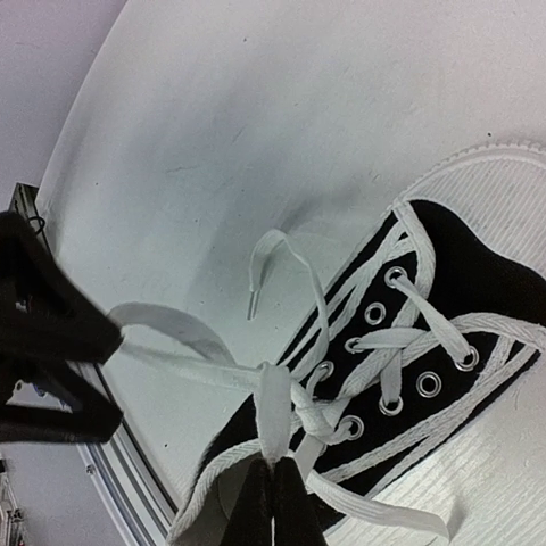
<question>Tell me which way, left or right, the TCP should go for the shoe at column 471, row 279.</question>
<answer>right</answer>
<question>Distance the end effector must still advance to come level with the shoe at column 471, row 279? Use centimeters.</question>
<answer>5.0</answer>
<question>Tell me the up/down offset of the shoe at column 471, row 279 relative to the end effector's line of sight in the wrist image. Use centimeters. Positive means up.</question>
<answer>3.0</answer>
